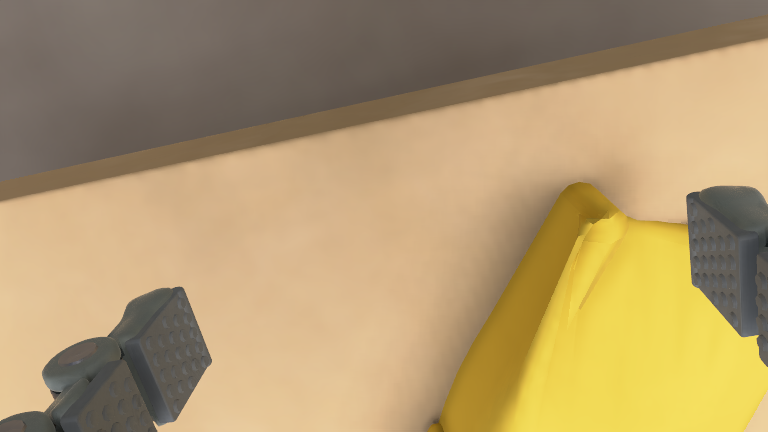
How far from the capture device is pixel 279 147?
21.3cm

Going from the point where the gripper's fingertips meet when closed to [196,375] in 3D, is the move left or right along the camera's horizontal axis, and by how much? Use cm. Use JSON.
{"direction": "left", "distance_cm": 5.6}

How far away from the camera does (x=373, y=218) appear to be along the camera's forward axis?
221 mm

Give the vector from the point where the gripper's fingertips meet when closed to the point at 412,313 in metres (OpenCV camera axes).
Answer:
(0.000, 0.020, 0.085)

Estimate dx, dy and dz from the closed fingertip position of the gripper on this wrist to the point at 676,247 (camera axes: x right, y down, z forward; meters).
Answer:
(0.086, -0.005, 0.061)

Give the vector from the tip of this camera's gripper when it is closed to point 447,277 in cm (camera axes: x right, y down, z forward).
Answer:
(1.2, 0.6, 7.9)

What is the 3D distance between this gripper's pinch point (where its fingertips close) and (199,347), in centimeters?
5.8

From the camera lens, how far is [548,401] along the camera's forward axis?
0.200 m

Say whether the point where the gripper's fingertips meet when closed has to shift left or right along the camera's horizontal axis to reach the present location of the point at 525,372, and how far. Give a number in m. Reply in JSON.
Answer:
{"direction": "right", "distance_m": 0.034}

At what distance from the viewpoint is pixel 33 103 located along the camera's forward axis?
993 mm

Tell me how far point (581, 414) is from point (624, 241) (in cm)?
5.9

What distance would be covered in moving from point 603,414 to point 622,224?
6.6cm

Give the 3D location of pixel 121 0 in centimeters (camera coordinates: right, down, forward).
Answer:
(-38.4, -31.5, 92.3)

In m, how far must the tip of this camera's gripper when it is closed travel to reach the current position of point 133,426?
0.069

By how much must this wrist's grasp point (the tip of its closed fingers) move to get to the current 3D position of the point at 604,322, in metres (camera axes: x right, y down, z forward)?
(0.062, 0.019, 0.060)

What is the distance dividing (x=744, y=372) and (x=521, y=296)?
0.082m

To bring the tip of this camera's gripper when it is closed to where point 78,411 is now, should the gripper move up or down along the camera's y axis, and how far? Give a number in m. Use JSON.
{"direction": "down", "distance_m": 0.019}

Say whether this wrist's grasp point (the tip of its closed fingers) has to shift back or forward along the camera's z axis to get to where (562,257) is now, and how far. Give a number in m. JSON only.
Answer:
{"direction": "forward", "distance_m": 0.051}

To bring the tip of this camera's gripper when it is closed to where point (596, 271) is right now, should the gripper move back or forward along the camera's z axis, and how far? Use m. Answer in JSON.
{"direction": "forward", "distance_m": 0.046}

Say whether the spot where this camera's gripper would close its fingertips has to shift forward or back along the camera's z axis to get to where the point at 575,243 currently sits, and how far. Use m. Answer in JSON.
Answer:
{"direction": "forward", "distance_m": 0.039}
